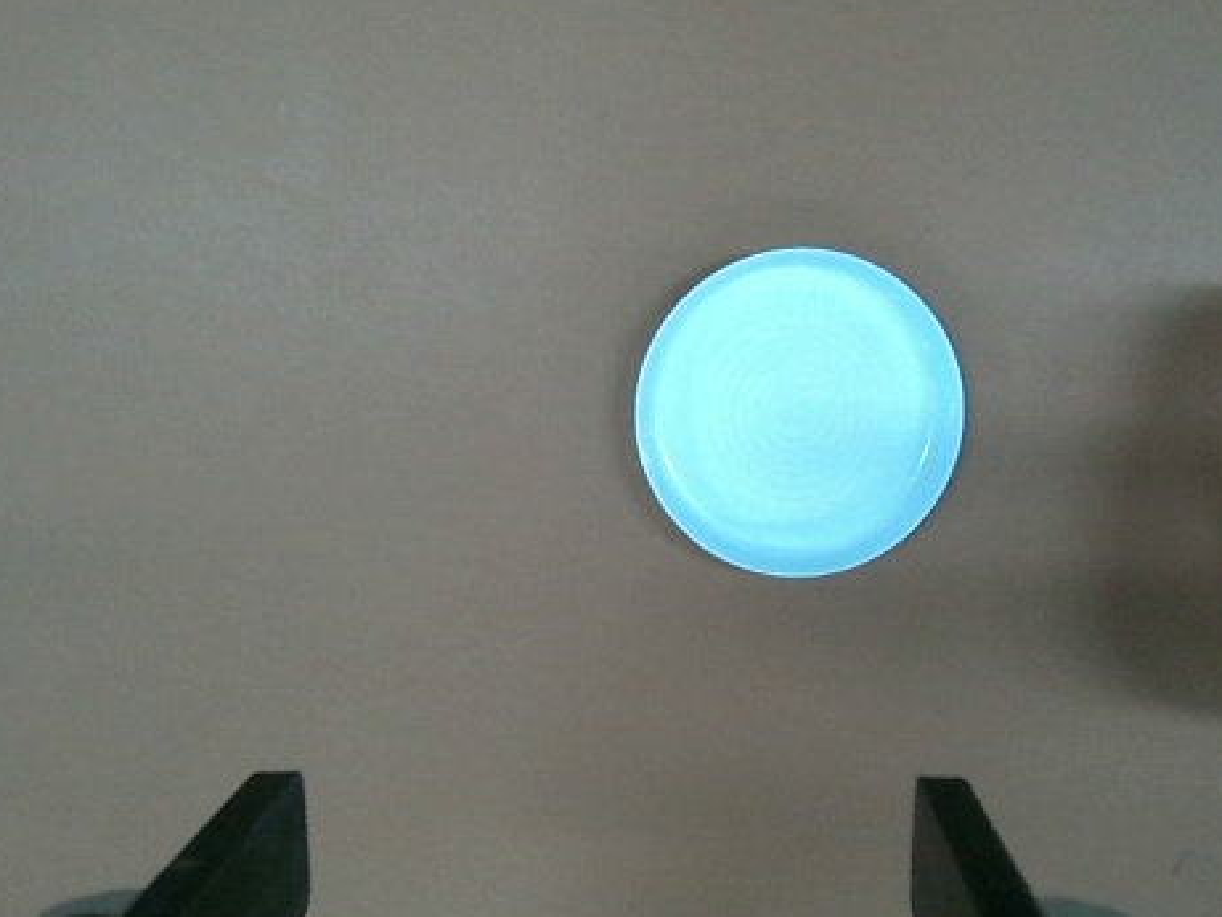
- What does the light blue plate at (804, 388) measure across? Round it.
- 19 cm
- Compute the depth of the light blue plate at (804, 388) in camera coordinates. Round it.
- 59 cm
